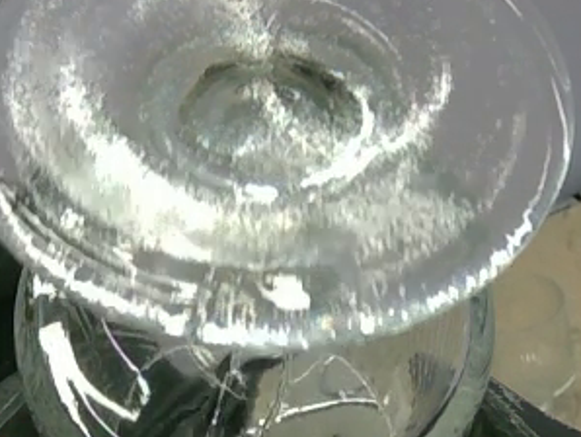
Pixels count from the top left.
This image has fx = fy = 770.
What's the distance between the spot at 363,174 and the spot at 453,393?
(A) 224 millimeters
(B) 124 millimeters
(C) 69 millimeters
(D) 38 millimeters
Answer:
(D) 38 millimeters
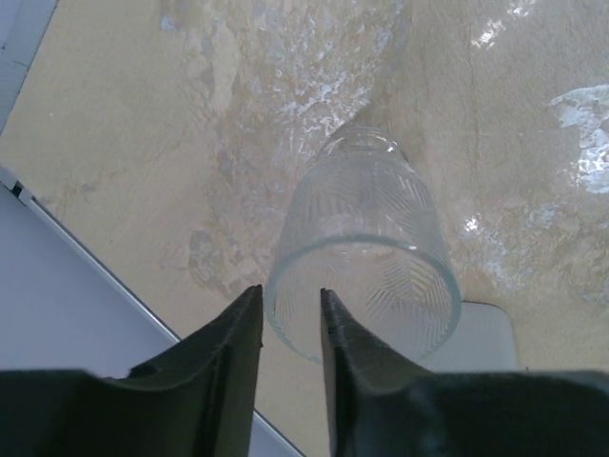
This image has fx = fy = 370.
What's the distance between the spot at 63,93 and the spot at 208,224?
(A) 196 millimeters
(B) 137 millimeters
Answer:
(B) 137 millimeters
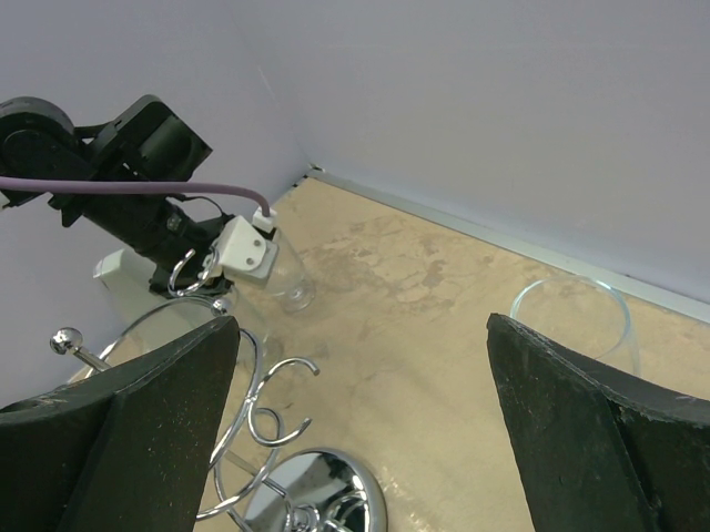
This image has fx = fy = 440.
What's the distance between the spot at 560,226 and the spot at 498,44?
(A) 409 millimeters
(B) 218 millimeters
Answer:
(B) 218 millimeters
